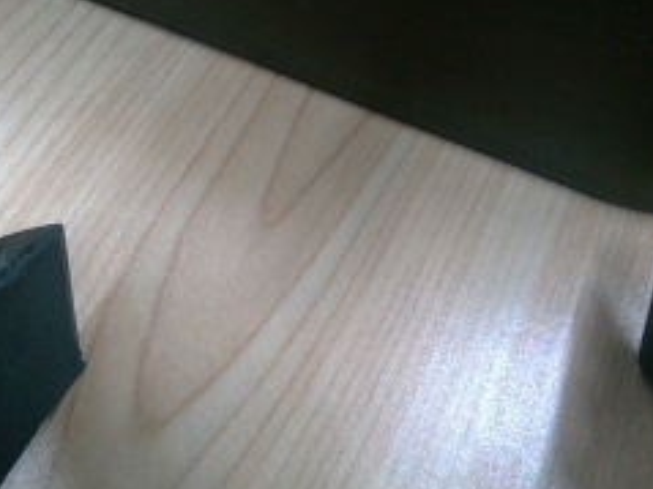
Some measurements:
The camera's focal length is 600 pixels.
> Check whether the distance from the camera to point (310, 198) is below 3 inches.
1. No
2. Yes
1.
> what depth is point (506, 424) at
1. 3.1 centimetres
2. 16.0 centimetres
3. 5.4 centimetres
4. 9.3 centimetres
4.
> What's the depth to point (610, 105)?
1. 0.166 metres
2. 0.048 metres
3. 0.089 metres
3.
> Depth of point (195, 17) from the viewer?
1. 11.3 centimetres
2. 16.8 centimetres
1.
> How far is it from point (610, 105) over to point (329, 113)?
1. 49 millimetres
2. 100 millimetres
1.
